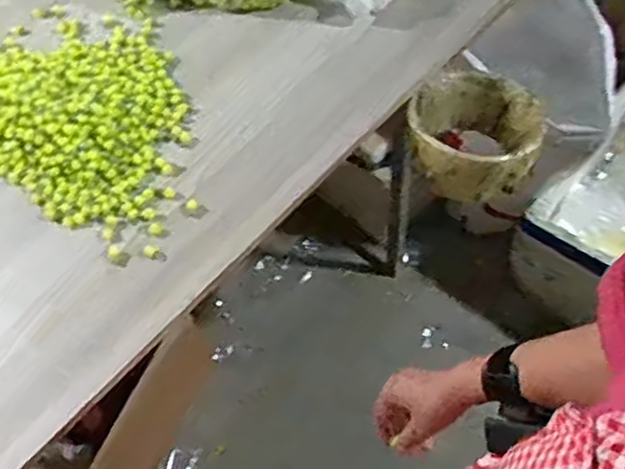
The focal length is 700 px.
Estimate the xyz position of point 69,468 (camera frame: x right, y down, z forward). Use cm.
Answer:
(-46.2, 44.5, 131.3)

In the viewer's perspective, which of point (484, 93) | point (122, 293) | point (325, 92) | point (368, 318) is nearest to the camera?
point (122, 293)

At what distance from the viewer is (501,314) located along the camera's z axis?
1494mm

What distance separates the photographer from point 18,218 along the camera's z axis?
857 mm

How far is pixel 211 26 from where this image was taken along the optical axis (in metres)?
1.032

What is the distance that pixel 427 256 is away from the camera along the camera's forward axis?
1503 mm

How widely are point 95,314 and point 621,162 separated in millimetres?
1201

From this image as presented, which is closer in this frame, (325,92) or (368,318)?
(325,92)

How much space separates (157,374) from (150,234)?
71.1 cm

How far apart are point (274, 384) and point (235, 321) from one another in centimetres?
16.2

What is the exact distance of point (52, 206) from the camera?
2.805 feet

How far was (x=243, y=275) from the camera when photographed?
5.213ft

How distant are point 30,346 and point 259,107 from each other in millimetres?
535

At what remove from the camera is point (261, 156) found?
3.762 feet

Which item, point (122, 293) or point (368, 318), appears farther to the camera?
point (368, 318)

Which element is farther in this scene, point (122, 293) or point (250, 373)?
point (250, 373)

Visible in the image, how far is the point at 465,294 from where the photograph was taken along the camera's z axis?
1.511 m

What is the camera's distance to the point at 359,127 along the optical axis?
112.5cm

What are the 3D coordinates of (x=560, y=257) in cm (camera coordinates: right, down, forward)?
(47.9, 4.5, 137.0)

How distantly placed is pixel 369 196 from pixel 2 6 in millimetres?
779

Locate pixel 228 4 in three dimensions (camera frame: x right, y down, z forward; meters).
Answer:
(-0.122, -0.333, 1.007)

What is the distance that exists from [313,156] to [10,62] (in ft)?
1.583

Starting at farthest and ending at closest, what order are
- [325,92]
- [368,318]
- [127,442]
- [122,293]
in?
[368,318] > [127,442] > [325,92] > [122,293]
